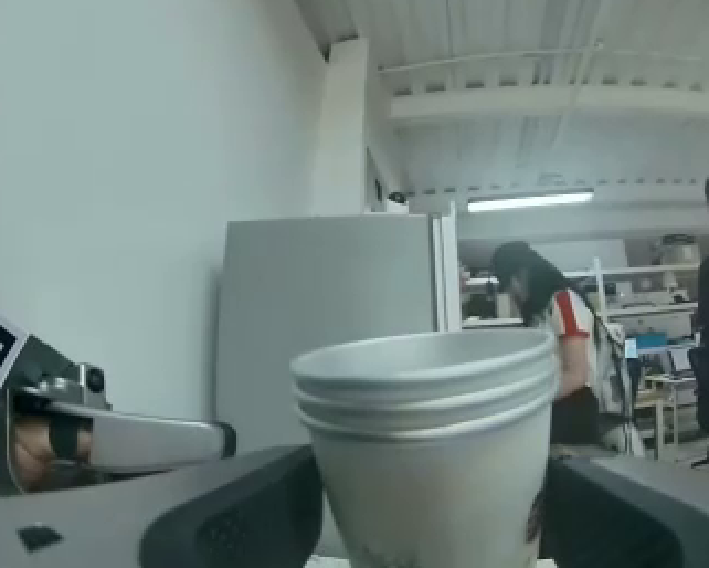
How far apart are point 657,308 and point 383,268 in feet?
11.510

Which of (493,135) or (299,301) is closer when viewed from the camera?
(299,301)

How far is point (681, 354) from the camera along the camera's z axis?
208.5cm

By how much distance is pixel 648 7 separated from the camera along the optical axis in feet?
3.460

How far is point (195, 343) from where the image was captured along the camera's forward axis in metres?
0.838

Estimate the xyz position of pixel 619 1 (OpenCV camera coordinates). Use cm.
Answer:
(132.1, -157.0, 109.7)

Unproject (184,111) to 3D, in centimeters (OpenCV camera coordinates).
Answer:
(-46.6, -44.7, 82.1)

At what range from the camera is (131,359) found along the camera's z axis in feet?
2.160

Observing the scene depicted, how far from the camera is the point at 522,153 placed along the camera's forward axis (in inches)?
106.12

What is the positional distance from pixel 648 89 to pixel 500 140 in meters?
1.264

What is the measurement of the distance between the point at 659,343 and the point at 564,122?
2390mm

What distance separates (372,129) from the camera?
1716 millimetres

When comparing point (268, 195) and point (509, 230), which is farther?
point (509, 230)

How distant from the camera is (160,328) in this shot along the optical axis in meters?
0.742

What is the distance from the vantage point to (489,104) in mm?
1963

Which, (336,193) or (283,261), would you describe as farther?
(336,193)

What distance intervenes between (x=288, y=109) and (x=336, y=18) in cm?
80.0
